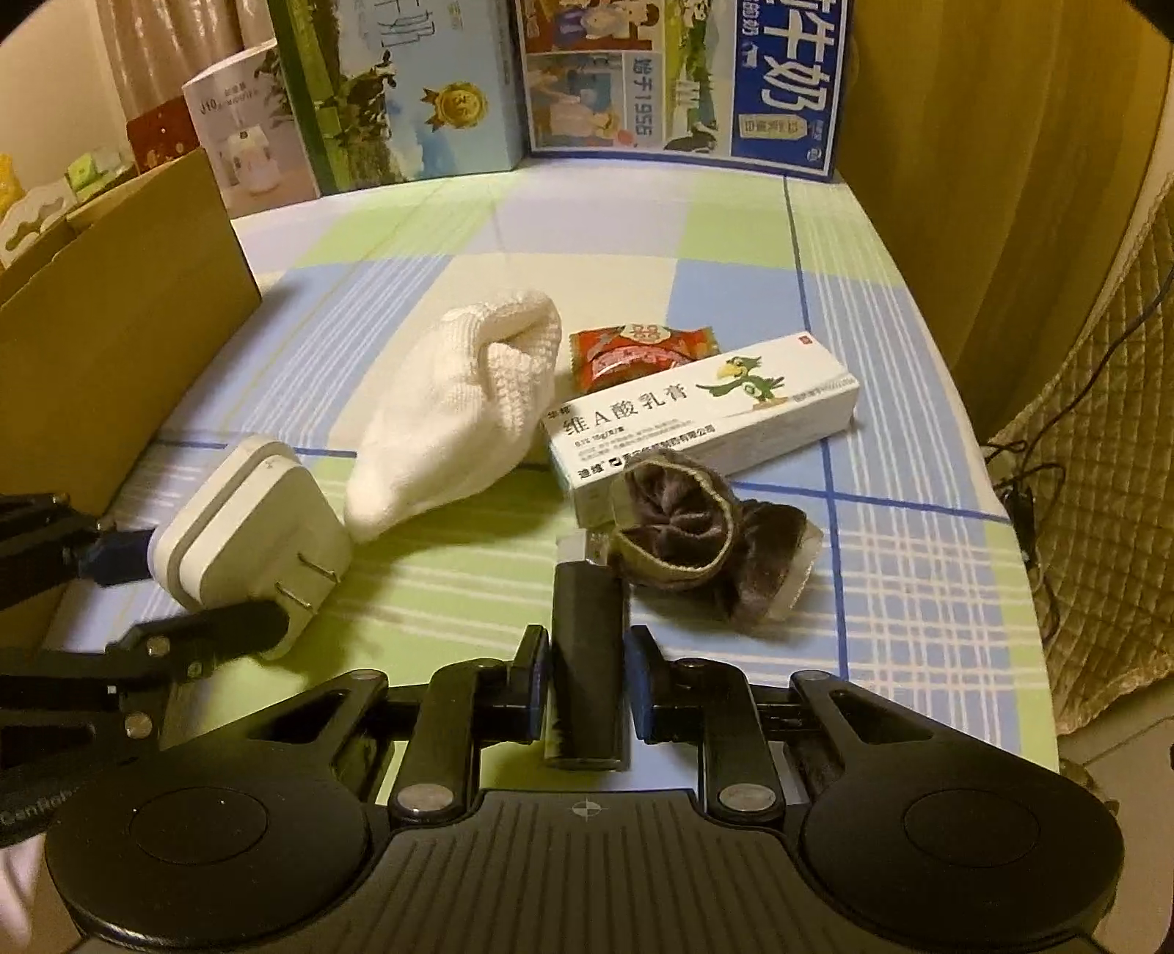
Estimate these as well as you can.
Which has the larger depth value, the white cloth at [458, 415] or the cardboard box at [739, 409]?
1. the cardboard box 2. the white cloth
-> 1
